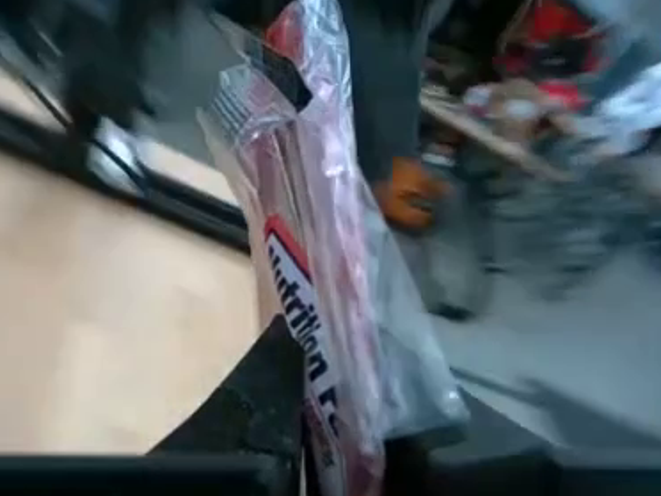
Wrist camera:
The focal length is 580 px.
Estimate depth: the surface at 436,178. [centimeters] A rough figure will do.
323
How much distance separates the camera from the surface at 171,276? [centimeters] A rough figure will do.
62
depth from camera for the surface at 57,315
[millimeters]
488
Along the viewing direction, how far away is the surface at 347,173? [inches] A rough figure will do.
4
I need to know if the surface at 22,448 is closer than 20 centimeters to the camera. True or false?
False
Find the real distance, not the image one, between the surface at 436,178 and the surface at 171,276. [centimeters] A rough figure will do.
274
